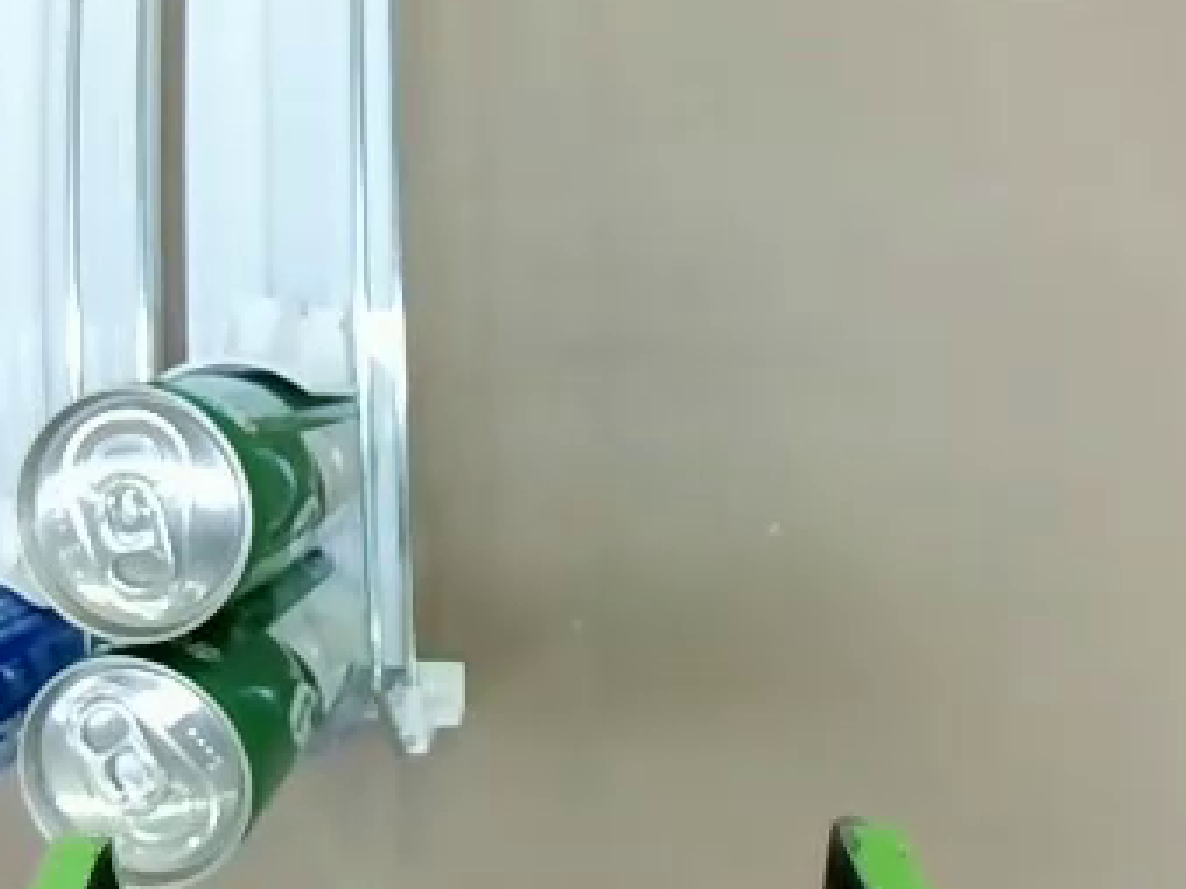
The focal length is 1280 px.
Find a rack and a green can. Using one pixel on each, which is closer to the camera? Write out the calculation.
Rack: pixel (1, 239), depth ≈ 38.0 cm
Green can: pixel (166, 747), depth ≈ 24.6 cm
Compare the depths: 24.6 < 38.0
Closer: green can
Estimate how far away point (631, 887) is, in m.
0.39
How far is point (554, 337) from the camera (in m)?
0.37
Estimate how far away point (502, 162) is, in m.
0.37
